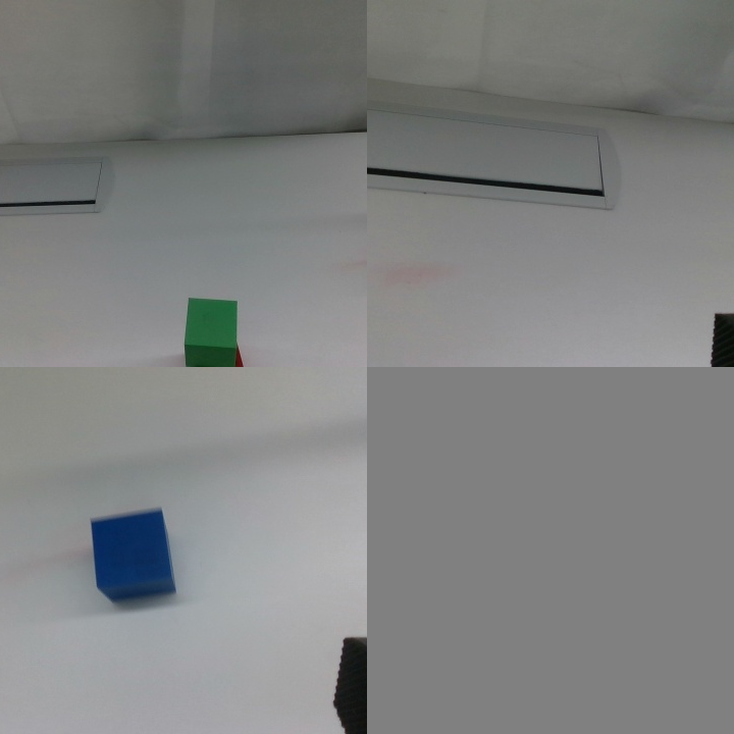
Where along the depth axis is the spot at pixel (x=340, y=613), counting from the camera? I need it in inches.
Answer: 13 inches.
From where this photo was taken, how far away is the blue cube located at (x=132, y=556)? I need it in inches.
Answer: 12 inches.
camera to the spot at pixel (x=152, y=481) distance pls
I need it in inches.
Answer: 15 inches.
